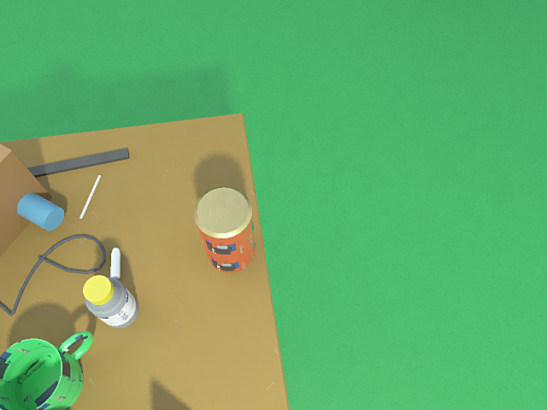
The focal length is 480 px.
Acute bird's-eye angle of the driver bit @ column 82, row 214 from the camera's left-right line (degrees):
78
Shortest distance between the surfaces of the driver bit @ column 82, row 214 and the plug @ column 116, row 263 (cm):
7.1
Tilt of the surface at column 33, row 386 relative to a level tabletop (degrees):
0
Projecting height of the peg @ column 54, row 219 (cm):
4.7
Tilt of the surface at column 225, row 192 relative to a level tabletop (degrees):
2
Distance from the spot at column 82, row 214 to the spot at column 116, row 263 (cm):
9.7
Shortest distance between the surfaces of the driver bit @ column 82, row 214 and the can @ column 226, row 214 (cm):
18.2
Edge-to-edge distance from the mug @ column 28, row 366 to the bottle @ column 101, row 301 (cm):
1.8
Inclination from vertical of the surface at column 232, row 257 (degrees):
0
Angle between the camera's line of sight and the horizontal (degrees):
63
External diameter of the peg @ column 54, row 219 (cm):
3.4
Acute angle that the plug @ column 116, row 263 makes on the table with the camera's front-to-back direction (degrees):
8
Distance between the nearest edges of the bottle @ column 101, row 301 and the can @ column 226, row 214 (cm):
10.4
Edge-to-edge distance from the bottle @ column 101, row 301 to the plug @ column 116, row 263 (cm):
1.0
